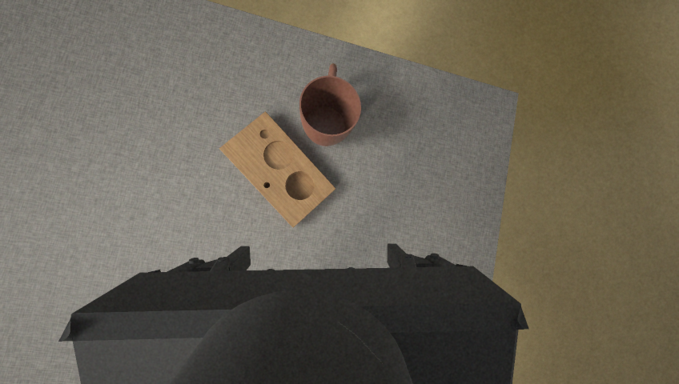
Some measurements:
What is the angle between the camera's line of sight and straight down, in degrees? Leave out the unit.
9
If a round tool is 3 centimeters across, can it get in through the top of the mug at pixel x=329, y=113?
Yes.
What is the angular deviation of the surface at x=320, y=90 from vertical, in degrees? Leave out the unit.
3
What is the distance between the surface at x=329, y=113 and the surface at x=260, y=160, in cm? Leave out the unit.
13
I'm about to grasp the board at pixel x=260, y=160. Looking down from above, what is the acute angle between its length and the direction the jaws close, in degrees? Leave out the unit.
48
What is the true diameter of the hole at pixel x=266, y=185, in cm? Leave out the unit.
1
